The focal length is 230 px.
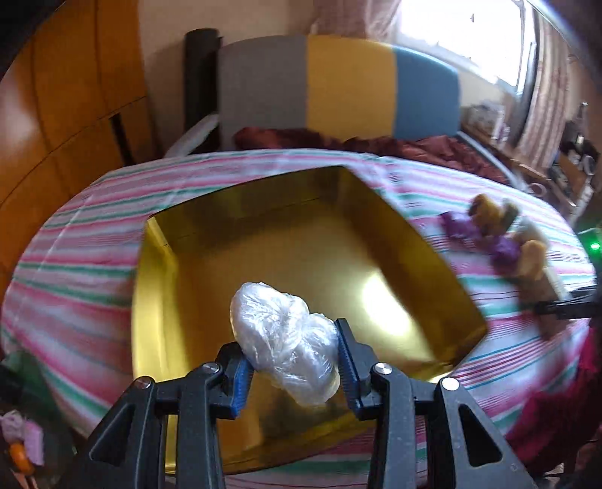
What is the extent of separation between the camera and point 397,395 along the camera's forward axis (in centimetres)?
6.2

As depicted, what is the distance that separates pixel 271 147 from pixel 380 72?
2.207 feet

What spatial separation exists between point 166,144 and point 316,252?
1.35m

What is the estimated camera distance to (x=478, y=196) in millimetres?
265

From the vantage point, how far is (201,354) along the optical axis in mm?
189

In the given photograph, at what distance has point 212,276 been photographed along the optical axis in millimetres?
246

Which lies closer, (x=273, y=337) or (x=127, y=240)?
(x=273, y=337)

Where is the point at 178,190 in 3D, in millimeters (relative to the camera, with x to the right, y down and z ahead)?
(-215, -132, 371)

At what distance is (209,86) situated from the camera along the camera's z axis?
0.75 meters

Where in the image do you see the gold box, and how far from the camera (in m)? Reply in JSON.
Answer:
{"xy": [188, 241], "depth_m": 0.283}

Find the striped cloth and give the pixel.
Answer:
(75, 270)

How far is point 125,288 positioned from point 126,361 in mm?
101

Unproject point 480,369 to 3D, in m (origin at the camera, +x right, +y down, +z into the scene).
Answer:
(0.189, 0.110, 0.162)

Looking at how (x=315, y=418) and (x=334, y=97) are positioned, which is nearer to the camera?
(x=315, y=418)

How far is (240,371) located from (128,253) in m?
0.30

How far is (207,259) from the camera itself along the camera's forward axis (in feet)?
0.86

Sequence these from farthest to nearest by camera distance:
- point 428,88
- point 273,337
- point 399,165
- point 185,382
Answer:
1. point 428,88
2. point 399,165
3. point 273,337
4. point 185,382

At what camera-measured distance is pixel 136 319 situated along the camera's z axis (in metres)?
0.16

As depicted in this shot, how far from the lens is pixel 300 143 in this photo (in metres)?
0.53
